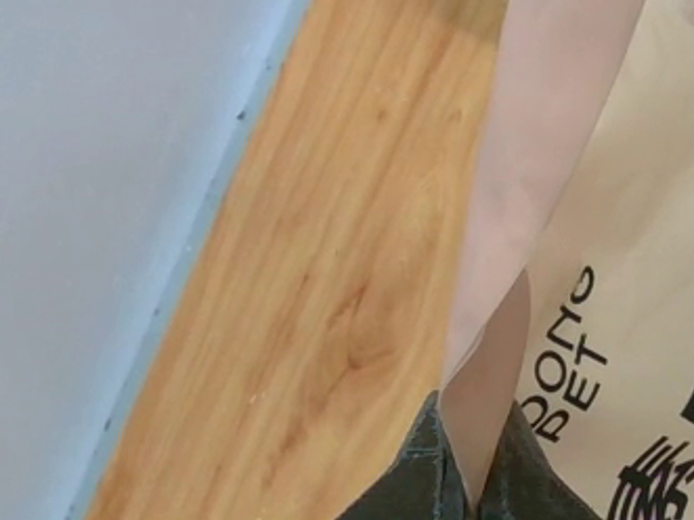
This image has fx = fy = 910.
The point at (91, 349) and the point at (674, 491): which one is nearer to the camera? point at (674, 491)
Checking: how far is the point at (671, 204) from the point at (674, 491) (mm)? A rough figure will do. 50
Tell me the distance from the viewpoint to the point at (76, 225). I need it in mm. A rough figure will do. 585
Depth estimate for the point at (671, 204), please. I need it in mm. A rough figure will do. 137
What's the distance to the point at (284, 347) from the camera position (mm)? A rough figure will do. 536
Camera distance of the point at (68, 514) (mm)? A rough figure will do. 634
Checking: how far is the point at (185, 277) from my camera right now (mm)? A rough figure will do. 616
